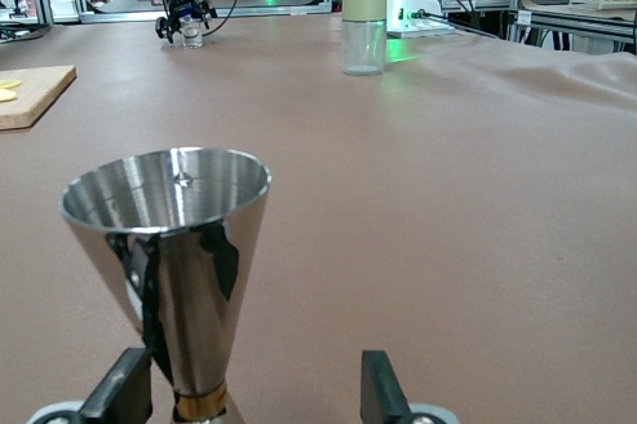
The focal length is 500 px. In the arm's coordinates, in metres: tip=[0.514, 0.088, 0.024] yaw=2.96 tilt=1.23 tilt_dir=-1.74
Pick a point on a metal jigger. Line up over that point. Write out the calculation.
Metal jigger: at (198, 244)
Where the gripper would land: (255, 369)
Gap right in the image ≈ -0.003 m
Gap up in the image ≈ -0.040 m, after correcting for the viewing angle (in raw pixels, the point is above the landing spot)
Image right, in the arm's axes = (cos(yaw), sin(yaw)) = (cos(2.96), sin(2.96)) = (-0.984, 0.181)
Image up, in the arm's axes = (-sin(yaw), cos(yaw)) = (-0.181, -0.984)
Move = gap right × image right + gap up × image up = -0.003 × (-0.984, 0.181) + (-0.040) × (-0.181, -0.984) = (0.010, 0.039) m
Target = tip + move = (0.514, 0.088) + (0.010, 0.039) = (0.524, 0.127) m
Distance to move = √(0.010² + 0.039²) = 0.040 m
Lined up before moving (within 0.02 m)? 0.040 ≥ 0.02, so no
